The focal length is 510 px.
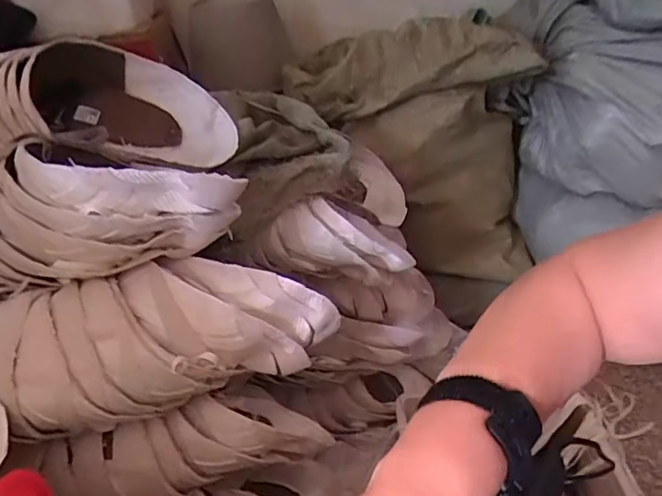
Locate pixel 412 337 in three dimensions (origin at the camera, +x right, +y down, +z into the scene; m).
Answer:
(0.131, 0.143, 0.827)

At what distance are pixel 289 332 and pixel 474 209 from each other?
73.5 centimetres

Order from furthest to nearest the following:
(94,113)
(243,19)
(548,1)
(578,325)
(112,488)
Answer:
(548,1) > (243,19) > (94,113) > (112,488) > (578,325)

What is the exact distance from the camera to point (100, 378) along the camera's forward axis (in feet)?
1.618

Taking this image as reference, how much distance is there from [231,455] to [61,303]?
0.259 meters

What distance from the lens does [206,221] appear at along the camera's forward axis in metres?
0.510

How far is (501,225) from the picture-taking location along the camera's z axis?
1.243 meters

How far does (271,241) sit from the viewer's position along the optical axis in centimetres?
69.0

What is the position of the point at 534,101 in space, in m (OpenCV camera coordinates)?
(0.500, -0.360, 1.264)

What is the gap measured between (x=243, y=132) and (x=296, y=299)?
0.234 meters

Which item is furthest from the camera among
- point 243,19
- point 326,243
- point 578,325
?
point 243,19

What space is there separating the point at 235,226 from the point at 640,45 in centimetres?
92.3

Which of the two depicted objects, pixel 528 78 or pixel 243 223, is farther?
pixel 528 78

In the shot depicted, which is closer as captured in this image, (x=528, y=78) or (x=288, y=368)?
(x=288, y=368)

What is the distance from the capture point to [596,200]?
1.175 metres

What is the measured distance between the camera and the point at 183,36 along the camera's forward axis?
3.580 ft

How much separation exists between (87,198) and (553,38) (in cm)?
133.0

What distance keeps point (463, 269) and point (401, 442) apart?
3.209 ft

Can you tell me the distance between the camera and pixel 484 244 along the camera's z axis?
4.058 ft

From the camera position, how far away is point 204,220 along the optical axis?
1.661 feet

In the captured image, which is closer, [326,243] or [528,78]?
[326,243]

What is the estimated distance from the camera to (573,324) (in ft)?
1.095

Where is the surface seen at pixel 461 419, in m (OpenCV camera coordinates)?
(0.071, 0.094, 0.281)
